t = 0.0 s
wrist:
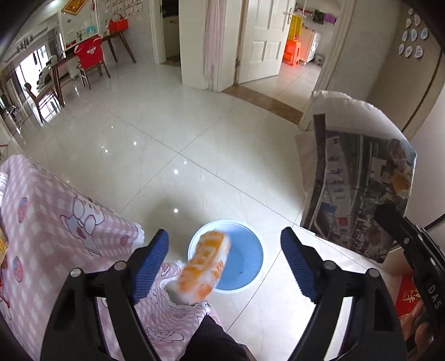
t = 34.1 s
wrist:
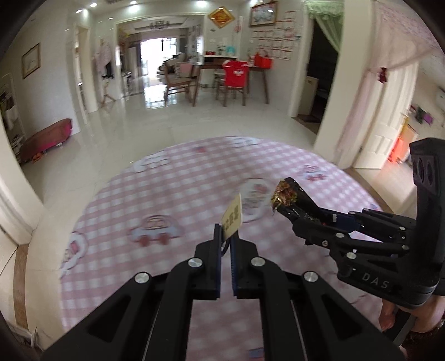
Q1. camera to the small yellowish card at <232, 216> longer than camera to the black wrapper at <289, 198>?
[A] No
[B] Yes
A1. [A] No

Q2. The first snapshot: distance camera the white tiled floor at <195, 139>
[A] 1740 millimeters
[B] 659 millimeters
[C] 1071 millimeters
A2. [C] 1071 millimeters

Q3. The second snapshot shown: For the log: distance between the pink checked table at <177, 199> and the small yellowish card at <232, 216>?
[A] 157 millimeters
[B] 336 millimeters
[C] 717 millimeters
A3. [A] 157 millimeters

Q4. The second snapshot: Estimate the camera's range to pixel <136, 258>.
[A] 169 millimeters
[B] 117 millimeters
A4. [A] 169 millimeters

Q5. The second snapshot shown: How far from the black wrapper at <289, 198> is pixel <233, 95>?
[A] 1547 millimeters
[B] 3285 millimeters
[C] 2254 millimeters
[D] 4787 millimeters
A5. [B] 3285 millimeters

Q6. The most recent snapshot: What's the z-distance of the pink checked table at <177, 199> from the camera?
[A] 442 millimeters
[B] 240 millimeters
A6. [B] 240 millimeters

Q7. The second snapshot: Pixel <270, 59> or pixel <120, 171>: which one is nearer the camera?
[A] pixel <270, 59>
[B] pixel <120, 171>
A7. [B] pixel <120, 171>

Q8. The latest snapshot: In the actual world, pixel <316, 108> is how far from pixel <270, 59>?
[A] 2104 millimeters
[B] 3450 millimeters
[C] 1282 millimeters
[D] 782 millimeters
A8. [C] 1282 millimeters

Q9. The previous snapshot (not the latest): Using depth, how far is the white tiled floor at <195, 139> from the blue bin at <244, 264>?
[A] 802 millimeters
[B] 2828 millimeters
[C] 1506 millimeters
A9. [A] 802 millimeters

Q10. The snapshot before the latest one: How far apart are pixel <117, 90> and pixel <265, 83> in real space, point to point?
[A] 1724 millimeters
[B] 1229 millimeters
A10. [A] 1724 millimeters

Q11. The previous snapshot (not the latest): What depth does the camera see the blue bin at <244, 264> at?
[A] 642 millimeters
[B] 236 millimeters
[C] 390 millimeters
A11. [A] 642 millimeters

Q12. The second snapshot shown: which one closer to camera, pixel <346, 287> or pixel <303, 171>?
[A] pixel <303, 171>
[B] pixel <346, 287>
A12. [B] pixel <346, 287>

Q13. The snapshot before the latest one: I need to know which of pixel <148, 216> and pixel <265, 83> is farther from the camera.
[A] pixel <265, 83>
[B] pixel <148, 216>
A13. [A] pixel <265, 83>

